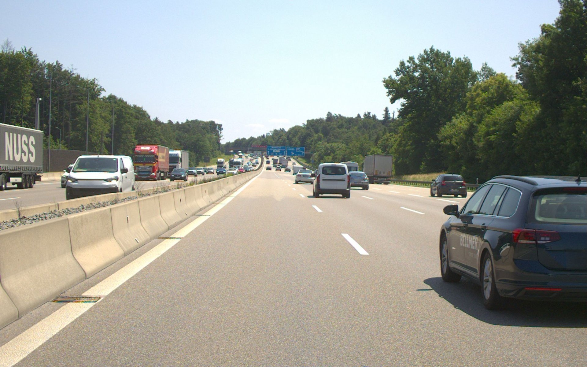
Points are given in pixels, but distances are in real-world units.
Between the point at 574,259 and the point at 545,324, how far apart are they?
803mm

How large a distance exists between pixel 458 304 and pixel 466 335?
90.6 inches

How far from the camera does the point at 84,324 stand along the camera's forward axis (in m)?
10.2

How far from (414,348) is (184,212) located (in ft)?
60.8

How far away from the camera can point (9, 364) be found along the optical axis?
811 centimetres

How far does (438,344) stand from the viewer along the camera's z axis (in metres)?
9.08

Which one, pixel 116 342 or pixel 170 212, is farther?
pixel 170 212

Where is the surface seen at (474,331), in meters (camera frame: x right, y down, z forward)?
(1.73, 1.43, 9.93)

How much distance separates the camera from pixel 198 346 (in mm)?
9000

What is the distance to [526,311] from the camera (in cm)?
980

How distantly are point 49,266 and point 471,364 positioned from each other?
5.51 meters

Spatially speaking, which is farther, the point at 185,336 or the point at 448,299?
the point at 448,299

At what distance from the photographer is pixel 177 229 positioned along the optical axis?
23975 millimetres

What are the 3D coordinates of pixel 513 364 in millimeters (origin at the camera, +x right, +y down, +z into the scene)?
(1757, 1454, 8300)

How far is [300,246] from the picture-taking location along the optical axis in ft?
65.5

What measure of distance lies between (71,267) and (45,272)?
124cm

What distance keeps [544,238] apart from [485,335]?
3.49ft

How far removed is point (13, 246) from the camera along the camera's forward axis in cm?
1051

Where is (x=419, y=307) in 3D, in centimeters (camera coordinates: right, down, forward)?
(141, 140, 1157)

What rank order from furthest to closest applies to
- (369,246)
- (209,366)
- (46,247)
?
(369,246) > (46,247) > (209,366)

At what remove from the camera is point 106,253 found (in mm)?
15230

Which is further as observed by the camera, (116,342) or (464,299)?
(464,299)

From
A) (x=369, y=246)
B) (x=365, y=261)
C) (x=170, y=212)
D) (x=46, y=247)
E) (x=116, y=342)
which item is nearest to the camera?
(x=116, y=342)
